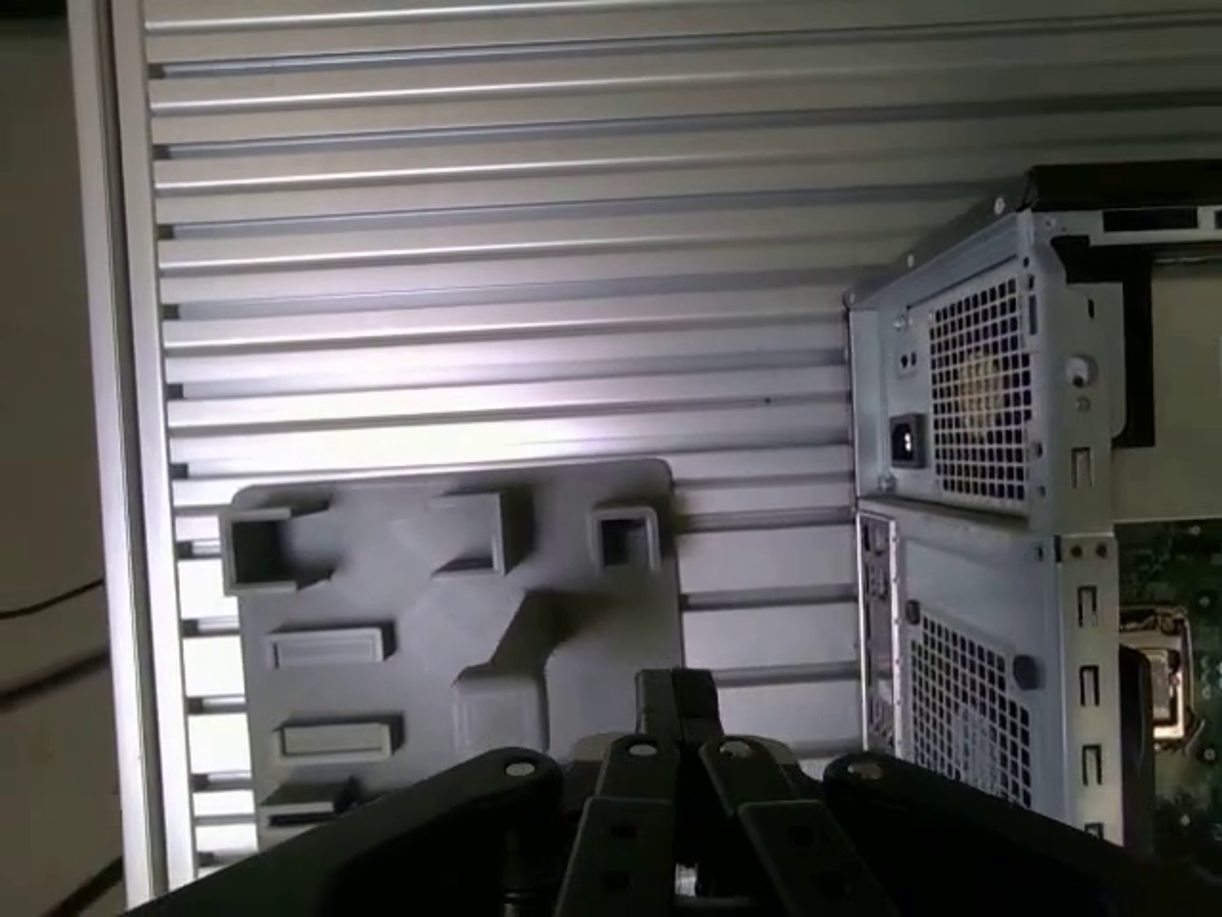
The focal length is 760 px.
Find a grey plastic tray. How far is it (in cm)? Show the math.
Position in the image: (440, 619)
Endpoints: (244, 667), (680, 636)
Size in pixels = sqrt((680 - 244)^2 + (667 - 636)^2) = 437 px
True size: about 21.6 cm
Distance from the camera = focal length * true size / size in pixels = 760 * 21.6 / 437 = 37.6 cm
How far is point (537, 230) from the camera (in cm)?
37.2
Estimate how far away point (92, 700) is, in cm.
117.5
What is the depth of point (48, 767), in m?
1.178
